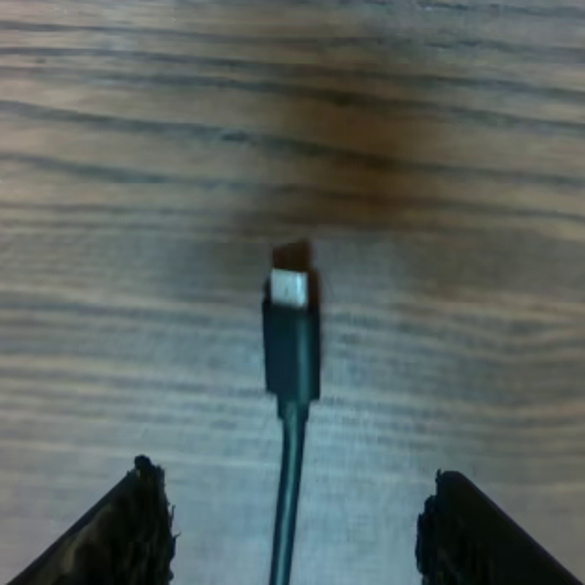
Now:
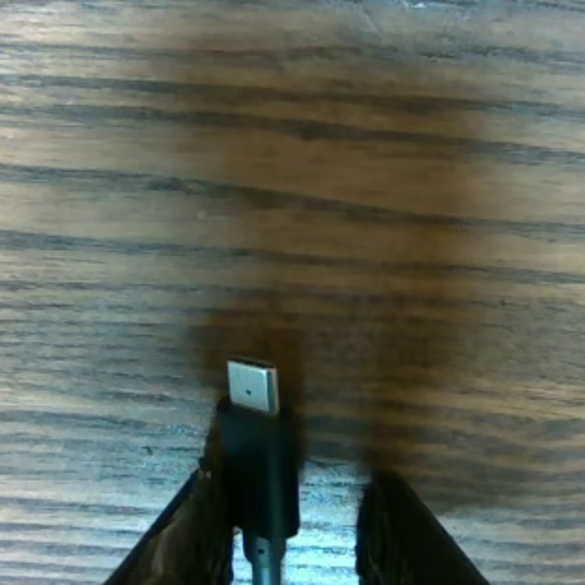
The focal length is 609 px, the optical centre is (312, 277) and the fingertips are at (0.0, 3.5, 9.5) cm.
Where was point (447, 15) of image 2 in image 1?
[448, 16]
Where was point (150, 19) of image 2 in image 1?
[230, 13]
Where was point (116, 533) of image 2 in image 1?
[184, 405]
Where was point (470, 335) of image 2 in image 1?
[457, 255]
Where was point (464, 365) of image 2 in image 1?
[452, 278]
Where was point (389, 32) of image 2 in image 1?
[405, 28]
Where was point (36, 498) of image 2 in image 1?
[124, 376]
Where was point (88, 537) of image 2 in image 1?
[162, 408]
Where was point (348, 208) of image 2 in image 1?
[370, 157]
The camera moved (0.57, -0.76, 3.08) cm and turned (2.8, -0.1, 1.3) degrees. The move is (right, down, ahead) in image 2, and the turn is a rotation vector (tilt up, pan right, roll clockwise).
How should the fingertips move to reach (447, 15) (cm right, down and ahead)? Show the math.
In image 1: (448, 16)
Lens distortion: small
Without the rotation = (448, 16) rotated by (-2.8, 0.1, -1.3) degrees = (441, 47)
Parallax in y = 47 − 15 = 32 px
Pixels from centre = 47 − 277 = -230 px
Depth = (focal length × move down − pixels from centre × move ahead) / parallax = (609 × (-0.76) − (-230) × 3.08) / 32 = (-462.84 − (-708.4)) / 32 = 245.56 / 32 = 7.7 cm
Right of the camera = (x − centre x) × depth / focal length = (447 − 312) × 7.7 / 609 = 1.7 cm
Down from the camera = (y − centre y) × depth / focal length = (15 − 277) × 7.7 / 609 = -3.3 cm
From the fingertips = (right, down, depth) − fingertips = (1.7, -3.3, 7.7) − (0.0, 3.5, 9.5) = (1.7, -6.8, -1.8) cm
Would the fingertips close on that exact spot? no
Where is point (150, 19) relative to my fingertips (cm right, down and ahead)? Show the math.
In image 1: (230, 13)
Lens distortion: small
Without the rotation = (230, 13) rotated by (-2.8, 0.1, -1.3) degrees = (227, 50)
Parallax in x = 227 − 150 = 77 px
Pixels from centre = 227 − 312 = -85 px
Depth = (focal length × move right − pixels from centre × move ahead) / parallax = (609 × 0.57 − (-85) × 3.08) / 77 = (347.13 − (-261.8)) / 77 = 608.93 / 77 = 7.9 cm
Right of the camera = (x − centre x) × depth / focal length = (150 − 312) × 7.9 / 609 = -2.1 cm
Down from the camera = (y − centre y) × depth / focal length = (19 − 277) × 7.9 / 609 = -3.3 cm
From the fingertips = (right, down, depth) − fingertips = (-2.1, -3.3, 7.9) − (0.0, 3.5, 9.5) = (-2.1, -6.8, -1.6) cm
Would the fingertips close on that exact spot? no
